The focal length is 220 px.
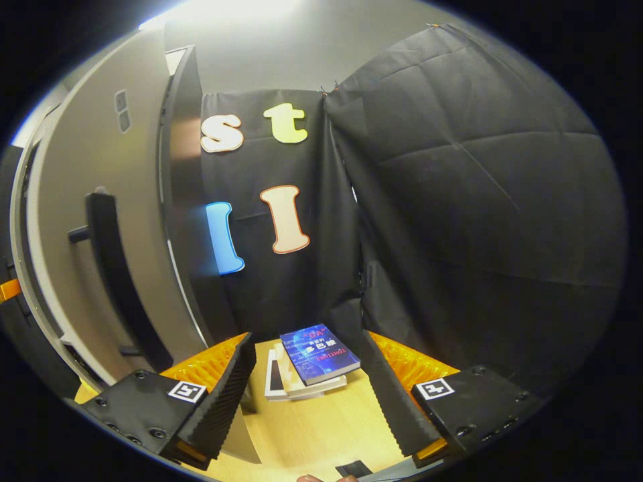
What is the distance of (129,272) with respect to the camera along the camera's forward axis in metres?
0.228

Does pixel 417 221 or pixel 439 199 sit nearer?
pixel 439 199

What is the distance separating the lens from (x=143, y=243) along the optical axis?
0.779 ft

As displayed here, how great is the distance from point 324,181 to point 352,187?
0.459 ft

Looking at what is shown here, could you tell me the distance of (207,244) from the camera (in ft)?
1.585

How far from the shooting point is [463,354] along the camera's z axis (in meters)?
0.505

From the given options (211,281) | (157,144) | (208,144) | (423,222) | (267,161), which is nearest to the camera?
(157,144)

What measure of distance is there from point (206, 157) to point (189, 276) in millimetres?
660

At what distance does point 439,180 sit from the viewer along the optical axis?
515 millimetres

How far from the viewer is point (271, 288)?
859 millimetres

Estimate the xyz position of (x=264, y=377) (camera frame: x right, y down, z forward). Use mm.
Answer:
(-180, 510, 552)

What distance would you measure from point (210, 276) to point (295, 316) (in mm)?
583

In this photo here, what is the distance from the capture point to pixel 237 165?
2.536 ft

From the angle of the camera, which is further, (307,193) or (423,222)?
(307,193)

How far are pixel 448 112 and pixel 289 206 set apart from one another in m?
0.726

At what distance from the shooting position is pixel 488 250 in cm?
42.5

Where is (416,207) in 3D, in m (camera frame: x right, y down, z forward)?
(0.302, -0.122, 0.626)
